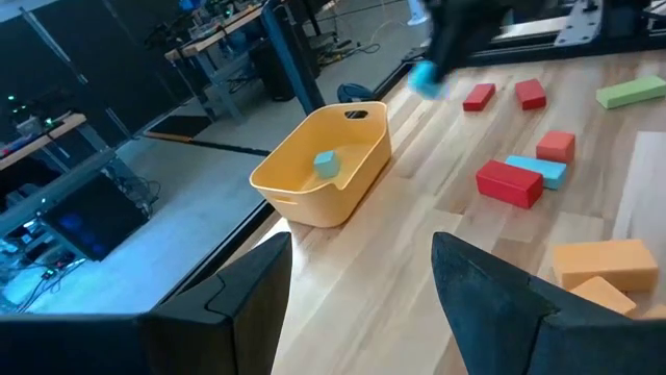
Q: Suppose a toy car drives from the lime-green block at (643, 89) straight to the photo's right side. Does it have to cross the middle of the photo?
A: no
Q: If the lime-green block at (643, 89) were knocked straight sideways toward the farther of the photo's left and right edges, which edge would it head for, left or right?
A: left
